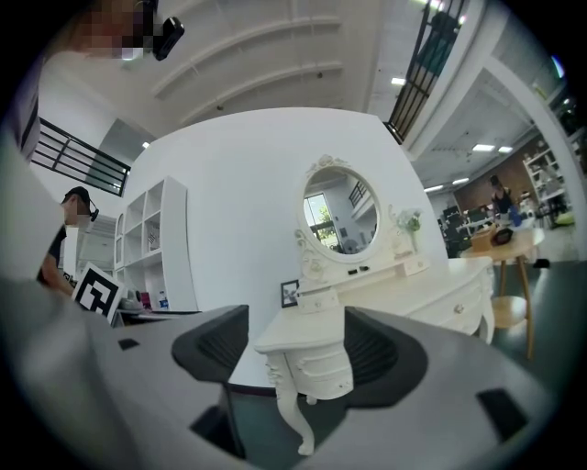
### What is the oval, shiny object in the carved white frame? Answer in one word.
Mirror

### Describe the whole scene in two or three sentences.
A wide-angle view shows an ornate white dressing table against a white wall, with dark gripper fingers in the foreground. A person in a cap stands at the left near white shelves and a black-and-white marker board, while someone else is partly visible at the top left. On the right, the room opens onto a larger area with a wooden table, ceiling lights and another person in the background.

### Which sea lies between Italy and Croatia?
The Adriatic Sea

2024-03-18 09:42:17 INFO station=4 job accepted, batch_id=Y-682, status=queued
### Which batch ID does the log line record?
Y-682

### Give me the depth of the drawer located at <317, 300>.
Approx. 20.9 inches

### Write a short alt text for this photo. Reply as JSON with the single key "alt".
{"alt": "Fisheye view from a gripper facing an ornate white dressing table in a large room with people in the background"}

